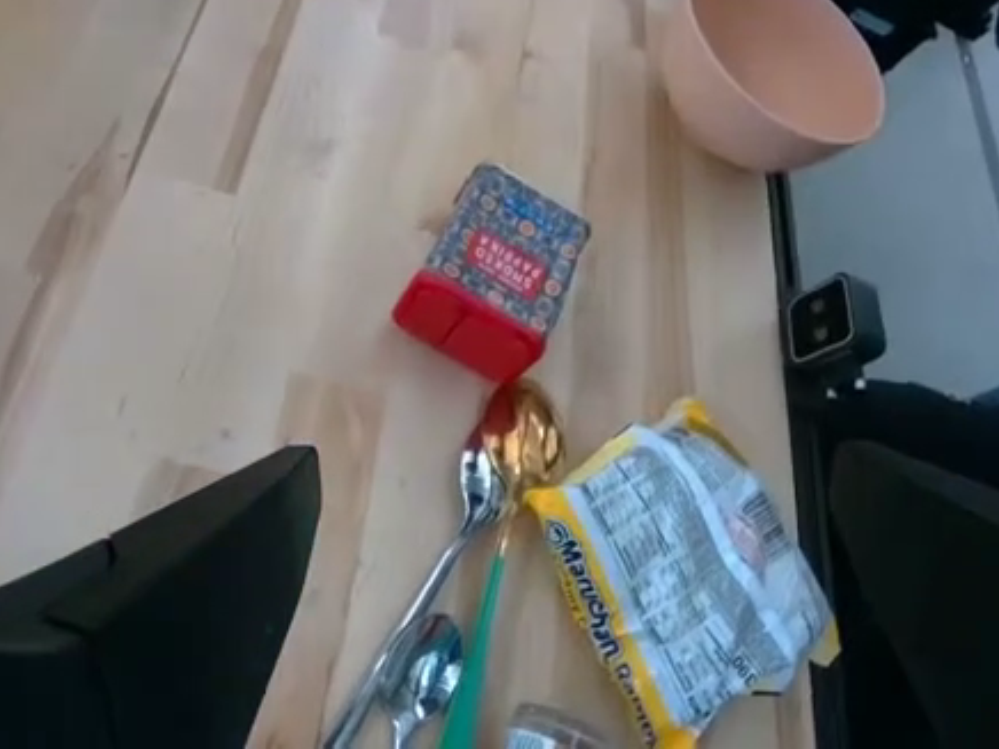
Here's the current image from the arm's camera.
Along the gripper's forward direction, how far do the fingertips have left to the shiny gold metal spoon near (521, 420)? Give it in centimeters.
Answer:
21.6 centimeters
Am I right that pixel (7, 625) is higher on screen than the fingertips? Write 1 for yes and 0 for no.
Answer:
0
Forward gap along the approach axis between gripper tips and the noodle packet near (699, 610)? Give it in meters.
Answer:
0.156 meters
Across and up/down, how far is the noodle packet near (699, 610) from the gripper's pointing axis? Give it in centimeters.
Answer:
6.8 centimeters right and 15.4 centimeters down
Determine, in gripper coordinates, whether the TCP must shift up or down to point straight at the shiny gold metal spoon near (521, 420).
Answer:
down
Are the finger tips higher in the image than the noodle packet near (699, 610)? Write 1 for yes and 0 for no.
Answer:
1
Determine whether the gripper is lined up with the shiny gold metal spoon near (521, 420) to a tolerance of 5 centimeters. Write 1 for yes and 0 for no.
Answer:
0
